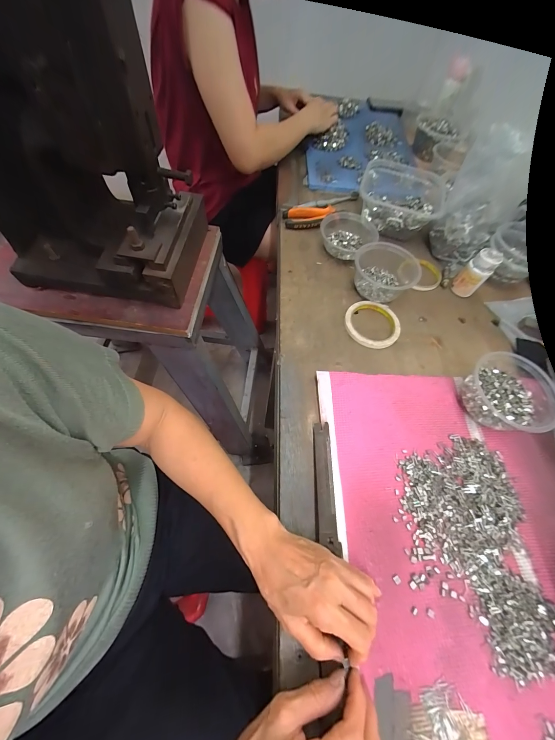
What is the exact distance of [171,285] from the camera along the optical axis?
467mm

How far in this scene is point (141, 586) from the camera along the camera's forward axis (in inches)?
14.58

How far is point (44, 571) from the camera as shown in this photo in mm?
207

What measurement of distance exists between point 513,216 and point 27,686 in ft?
3.04

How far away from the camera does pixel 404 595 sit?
0.30 meters

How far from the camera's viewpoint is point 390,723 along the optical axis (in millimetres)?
257

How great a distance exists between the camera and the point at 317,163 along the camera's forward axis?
0.72 meters

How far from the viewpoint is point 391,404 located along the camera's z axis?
1.360 ft

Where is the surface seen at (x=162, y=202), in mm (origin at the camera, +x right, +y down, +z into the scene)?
(-190, -276, 453)

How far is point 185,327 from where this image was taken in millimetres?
500

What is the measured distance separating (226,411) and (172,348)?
27.4cm

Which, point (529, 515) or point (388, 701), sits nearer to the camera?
point (388, 701)

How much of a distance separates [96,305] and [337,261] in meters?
0.47

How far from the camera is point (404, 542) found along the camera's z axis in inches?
12.91

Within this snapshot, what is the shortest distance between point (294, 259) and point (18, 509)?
1.733 ft

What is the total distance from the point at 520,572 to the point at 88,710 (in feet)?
1.81

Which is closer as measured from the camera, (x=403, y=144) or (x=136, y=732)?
(x=136, y=732)

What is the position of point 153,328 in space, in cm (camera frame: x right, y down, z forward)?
(-22.6, -7.6, 50.0)

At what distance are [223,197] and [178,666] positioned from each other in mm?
985

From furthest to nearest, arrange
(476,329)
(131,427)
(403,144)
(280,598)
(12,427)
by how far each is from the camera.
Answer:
1. (403,144)
2. (476,329)
3. (131,427)
4. (280,598)
5. (12,427)

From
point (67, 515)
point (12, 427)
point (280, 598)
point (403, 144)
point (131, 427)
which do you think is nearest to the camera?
point (12, 427)

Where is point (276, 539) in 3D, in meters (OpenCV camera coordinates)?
(-0.001, 0.178, 0.289)
